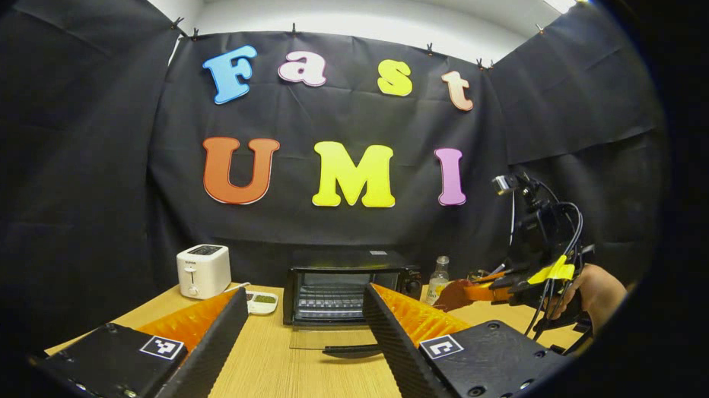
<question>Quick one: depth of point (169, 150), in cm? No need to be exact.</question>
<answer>73 cm</answer>
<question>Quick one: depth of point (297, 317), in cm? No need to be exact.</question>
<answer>51 cm</answer>
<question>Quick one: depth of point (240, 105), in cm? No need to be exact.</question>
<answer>87 cm</answer>
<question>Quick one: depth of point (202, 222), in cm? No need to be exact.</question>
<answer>79 cm</answer>
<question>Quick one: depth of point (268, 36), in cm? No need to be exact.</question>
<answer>91 cm</answer>
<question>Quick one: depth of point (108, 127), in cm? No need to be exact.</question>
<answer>46 cm</answer>
